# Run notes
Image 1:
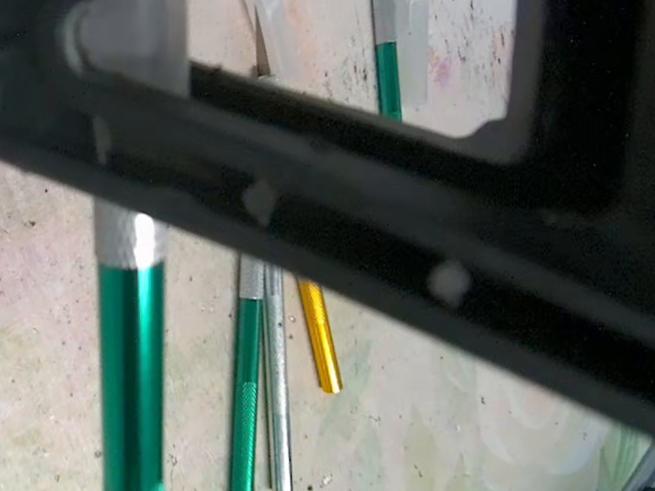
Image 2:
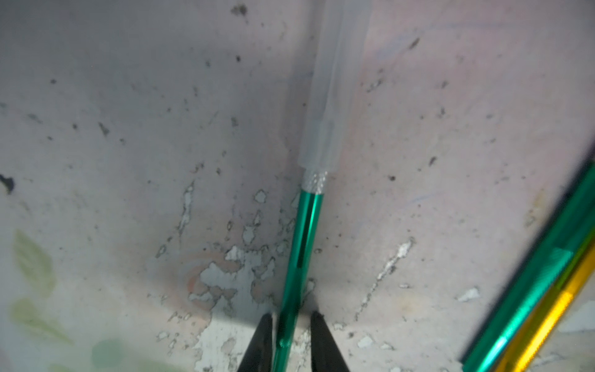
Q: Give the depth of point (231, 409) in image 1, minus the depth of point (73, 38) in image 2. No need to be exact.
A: 17 cm
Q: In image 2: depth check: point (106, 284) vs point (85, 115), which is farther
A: point (106, 284)
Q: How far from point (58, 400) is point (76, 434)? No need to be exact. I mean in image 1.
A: 1 cm
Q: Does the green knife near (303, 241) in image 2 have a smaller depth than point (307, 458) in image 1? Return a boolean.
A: true
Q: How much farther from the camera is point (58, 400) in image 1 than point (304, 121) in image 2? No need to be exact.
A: 12 cm
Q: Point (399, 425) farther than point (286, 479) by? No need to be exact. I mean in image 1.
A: 6 cm
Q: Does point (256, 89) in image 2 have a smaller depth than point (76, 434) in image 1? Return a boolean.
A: true
